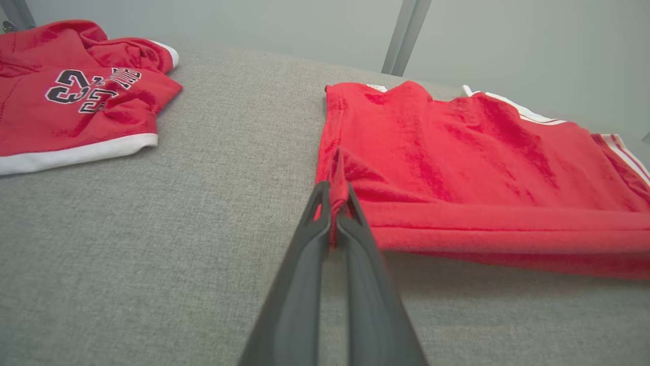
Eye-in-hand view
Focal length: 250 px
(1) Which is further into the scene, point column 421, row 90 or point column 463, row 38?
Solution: I'd go with point column 463, row 38.
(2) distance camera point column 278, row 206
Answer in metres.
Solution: About 0.171 metres from the camera.
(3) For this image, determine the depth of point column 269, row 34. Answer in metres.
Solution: It's 0.638 metres away.
